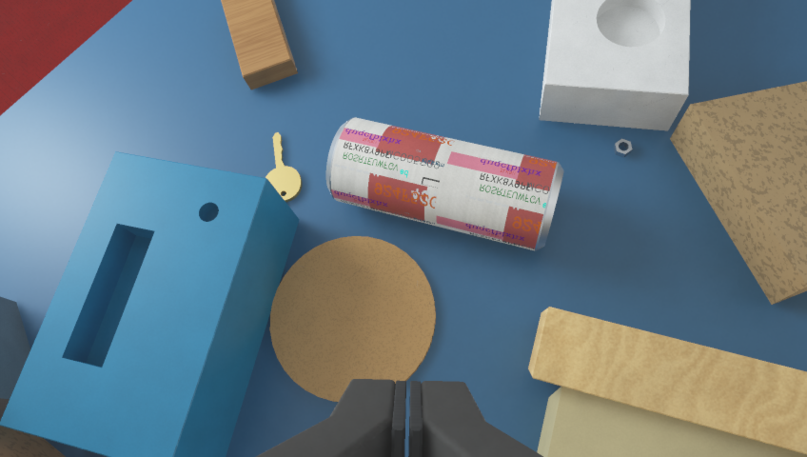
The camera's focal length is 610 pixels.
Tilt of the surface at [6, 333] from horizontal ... 90°
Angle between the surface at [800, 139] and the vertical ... 69°
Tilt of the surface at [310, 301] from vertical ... 90°
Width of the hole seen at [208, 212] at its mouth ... 1.1 centimetres
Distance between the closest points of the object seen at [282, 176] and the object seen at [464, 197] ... 2.9 centimetres
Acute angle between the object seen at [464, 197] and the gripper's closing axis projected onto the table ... 16°
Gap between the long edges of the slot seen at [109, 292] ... 2.4 centimetres
